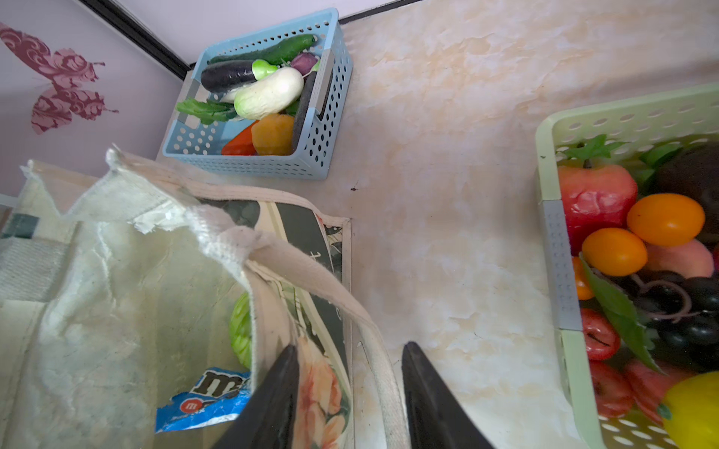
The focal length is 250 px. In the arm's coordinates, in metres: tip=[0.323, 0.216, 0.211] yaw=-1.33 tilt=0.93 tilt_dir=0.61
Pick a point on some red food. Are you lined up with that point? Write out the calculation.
Red food: pixel (603, 340)
Where the gripper would land, going straight down: (430, 332)
Gap right in the image ≈ 0.125 m
Gap up in the image ≈ -0.003 m
Image right, in the arm's axes = (cos(yaw), sin(yaw)) = (cos(-1.33), sin(-1.33)) = (0.238, -0.971)
Image up, in the arm's axes = (-sin(yaw), cos(yaw)) = (0.971, 0.238)
Move = gap right * image right + gap up * image up = 0.125 * (0.238, -0.971) + (-0.003) * (0.971, 0.238) = (0.027, -0.122) m
New position = tip + move = (0.323, 0.216) + (0.027, -0.122) = (0.350, 0.094) m
Distance to move = sqrt(0.027^2 + (-0.122)^2) = 0.125 m
Lined up (within 0.02 m)? 0.125 >= 0.02, so no
